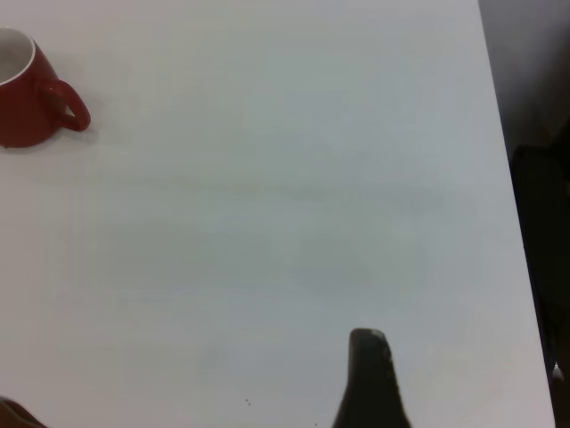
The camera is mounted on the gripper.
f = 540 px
Question: What's the camera-distance offset of the point at (565, 128) beyond the point at (479, 261)?
Answer: Approx. 30.0 cm

Question: I want to know how far the red cup at (27, 89) is from the camera.
Answer: Approx. 49.2 cm

Question: Tell me the distance between the point at (216, 327) and the red cup at (27, 89).
Answer: Approx. 27.3 cm

Question: Determine the distance from the point at (479, 261) to the point at (249, 172).
Answer: Approx. 23.7 cm

Question: Say the depth of the point at (221, 304).
Answer: Approx. 48.1 cm

